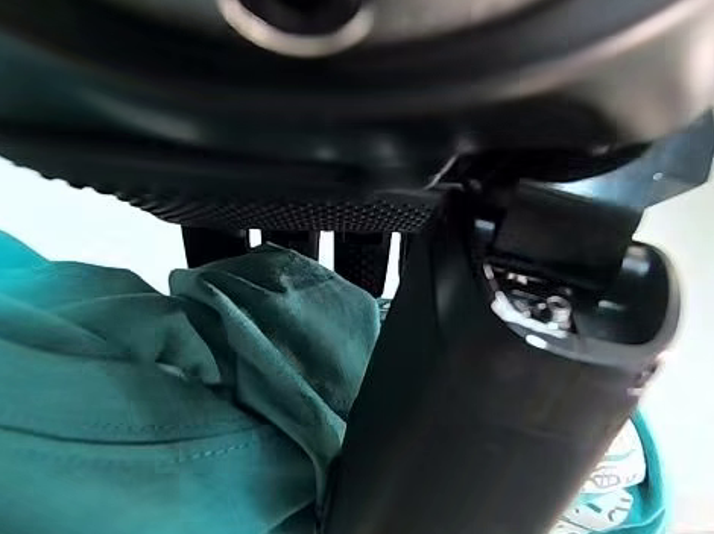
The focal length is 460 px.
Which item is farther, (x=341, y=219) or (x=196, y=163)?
(x=341, y=219)

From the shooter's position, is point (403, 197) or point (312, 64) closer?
point (312, 64)

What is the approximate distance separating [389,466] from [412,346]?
2.0 centimetres

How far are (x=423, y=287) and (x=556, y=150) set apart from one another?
0.024 metres

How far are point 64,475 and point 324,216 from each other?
70 millimetres

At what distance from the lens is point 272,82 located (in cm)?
5.3

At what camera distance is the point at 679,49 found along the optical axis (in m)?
0.050

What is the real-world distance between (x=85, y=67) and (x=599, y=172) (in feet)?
0.203

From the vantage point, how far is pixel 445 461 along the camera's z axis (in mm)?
65

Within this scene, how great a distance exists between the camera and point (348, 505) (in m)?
0.078

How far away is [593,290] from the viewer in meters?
0.065

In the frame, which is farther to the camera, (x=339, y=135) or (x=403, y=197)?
(x=403, y=197)

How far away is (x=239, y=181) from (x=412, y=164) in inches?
0.94

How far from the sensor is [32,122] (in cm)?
5.9

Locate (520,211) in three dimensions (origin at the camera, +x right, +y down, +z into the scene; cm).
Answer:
(2.1, -0.7, 6.1)

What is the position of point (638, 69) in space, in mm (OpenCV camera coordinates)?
(29, -20, 50)

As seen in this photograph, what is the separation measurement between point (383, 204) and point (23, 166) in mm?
54

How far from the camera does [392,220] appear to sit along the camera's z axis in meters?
0.091

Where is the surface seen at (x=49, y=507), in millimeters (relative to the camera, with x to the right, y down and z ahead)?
(-59, 46, 83)

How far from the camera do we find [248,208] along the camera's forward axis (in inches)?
3.27

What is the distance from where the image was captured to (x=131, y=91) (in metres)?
0.054
